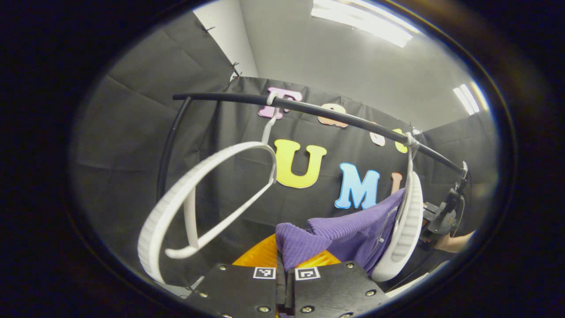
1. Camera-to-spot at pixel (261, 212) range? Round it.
0.74 meters
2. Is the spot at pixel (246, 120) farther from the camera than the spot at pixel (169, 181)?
yep
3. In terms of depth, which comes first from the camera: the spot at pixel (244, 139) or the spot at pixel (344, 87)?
the spot at pixel (244, 139)
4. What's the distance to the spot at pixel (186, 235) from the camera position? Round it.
0.62 meters
